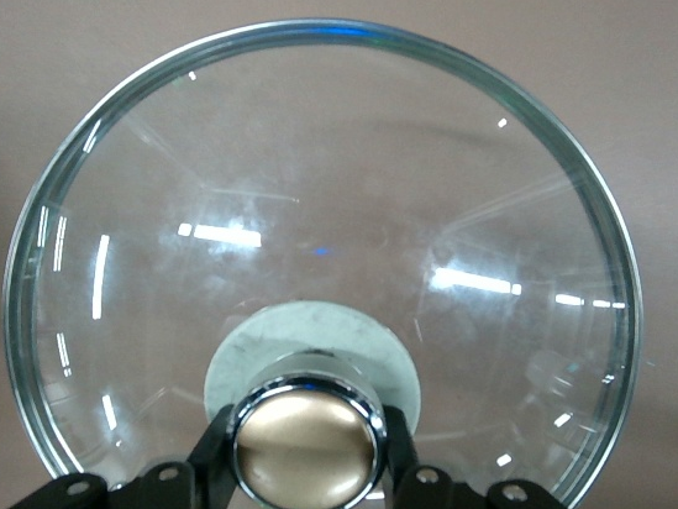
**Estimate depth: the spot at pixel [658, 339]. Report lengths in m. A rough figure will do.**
0.33 m

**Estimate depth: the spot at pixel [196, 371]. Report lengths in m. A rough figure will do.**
0.29 m

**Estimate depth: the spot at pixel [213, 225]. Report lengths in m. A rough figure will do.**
0.28 m

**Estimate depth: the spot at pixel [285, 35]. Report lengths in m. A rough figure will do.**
0.17 m

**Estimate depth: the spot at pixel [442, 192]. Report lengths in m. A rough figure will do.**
0.31 m

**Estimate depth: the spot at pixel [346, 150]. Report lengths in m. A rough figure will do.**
0.30 m

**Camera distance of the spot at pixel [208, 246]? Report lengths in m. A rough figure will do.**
0.28 m

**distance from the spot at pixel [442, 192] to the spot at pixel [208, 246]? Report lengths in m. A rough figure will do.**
0.15 m

